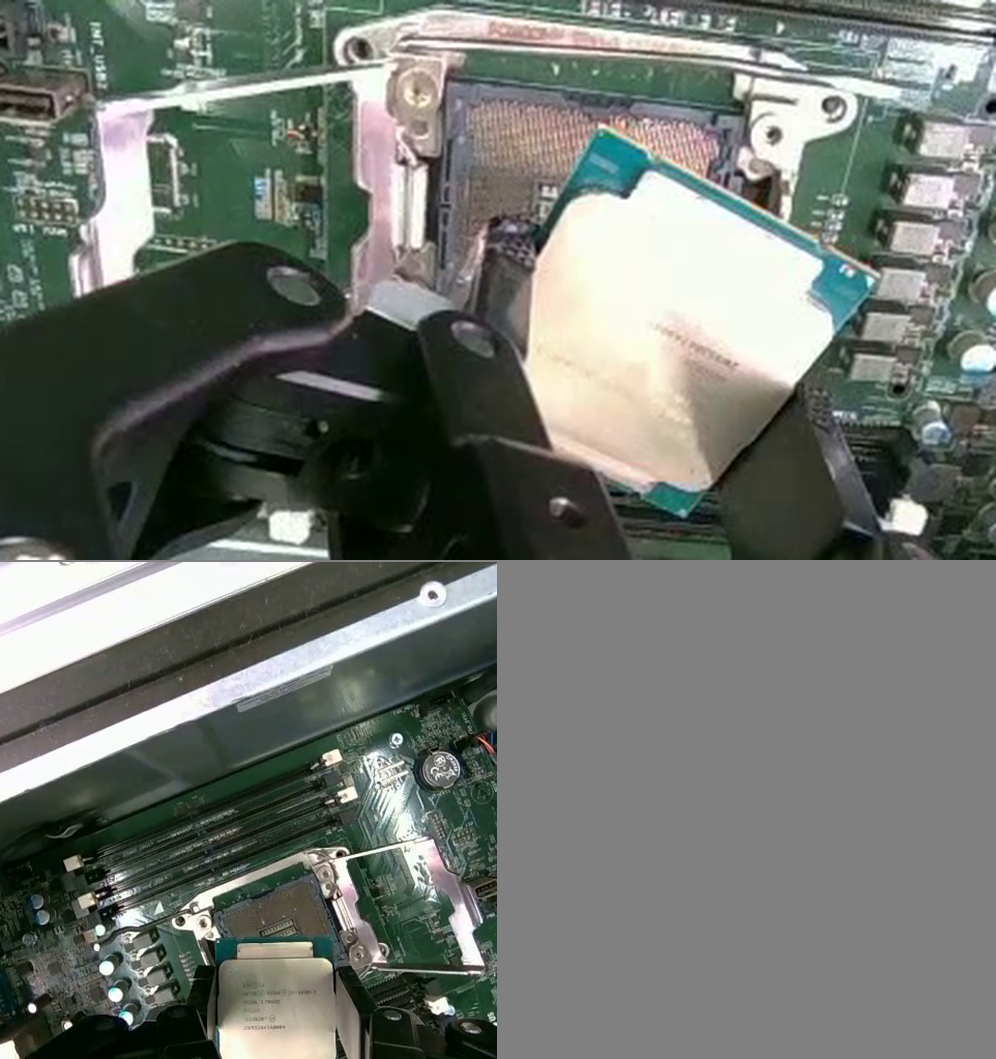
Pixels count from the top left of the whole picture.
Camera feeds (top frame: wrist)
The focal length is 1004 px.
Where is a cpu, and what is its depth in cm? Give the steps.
Position in the image: (677, 336)
Endpoints: (535, 261), (786, 397)
Span in the image = √((786 − 535)² + (397 − 261)²) = 285 px
Physical span ≈ 4.4 cm
Distance = focal length × physical span / span in the image = 1004 × 4.4 / 285 = 15.5 cm
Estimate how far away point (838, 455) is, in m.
0.14
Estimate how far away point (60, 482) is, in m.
0.07
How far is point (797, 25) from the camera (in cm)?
19.0
